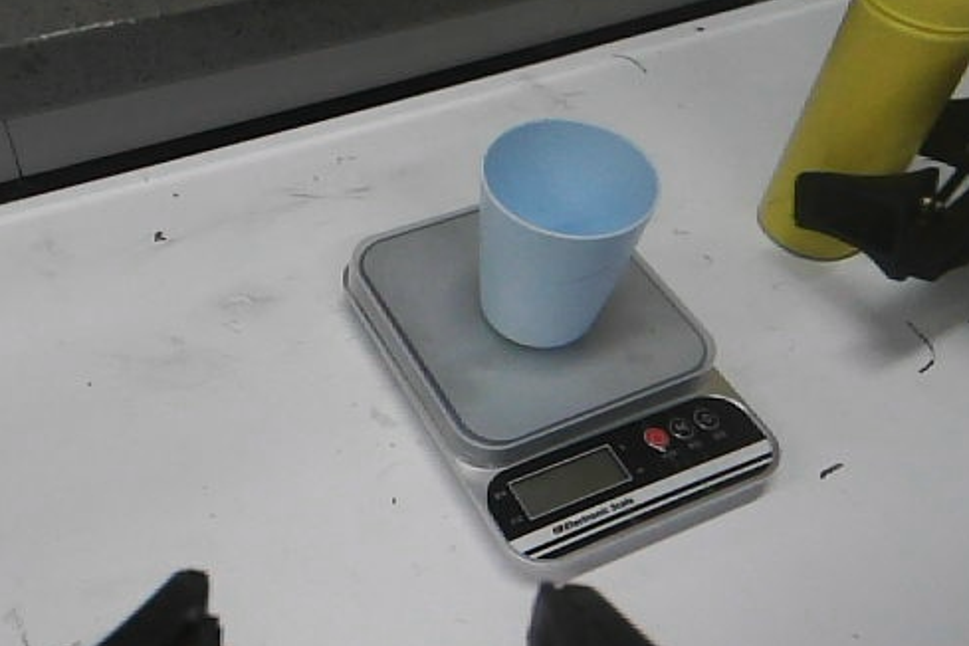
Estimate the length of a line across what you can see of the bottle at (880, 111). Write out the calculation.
Physical size: about 5.9 cm
Edges: (817, 80), (926, 134)
Size in the image = sqrt((926 - 817)^2 + (134 - 80)^2) = 122 px
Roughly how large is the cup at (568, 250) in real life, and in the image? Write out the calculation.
Physical size: about 9.9 cm
Edges: (568, 121), (568, 343)
Size in the image = 343 - 121 = 222 px
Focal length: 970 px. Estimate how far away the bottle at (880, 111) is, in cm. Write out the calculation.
Depth = focal length * physical size / size in the image = 970 * 5.9 / 122 = 46.9 cm
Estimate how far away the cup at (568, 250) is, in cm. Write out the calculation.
Depth = focal length * physical size / size in the image = 970 * 9.9 / 222 = 43.3 cm
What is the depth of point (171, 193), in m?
0.570
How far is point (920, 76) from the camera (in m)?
0.460
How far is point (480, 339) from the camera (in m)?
0.462
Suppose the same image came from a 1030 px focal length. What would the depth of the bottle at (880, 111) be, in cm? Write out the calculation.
Depth = focal length * physical size / size in the image = 1030 * 5.9 / 122 = 49.8 cm
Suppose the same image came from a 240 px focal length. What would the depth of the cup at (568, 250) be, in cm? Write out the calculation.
Depth = focal length * physical size / size in the image = 240 * 9.9 / 222 = 10.7 cm
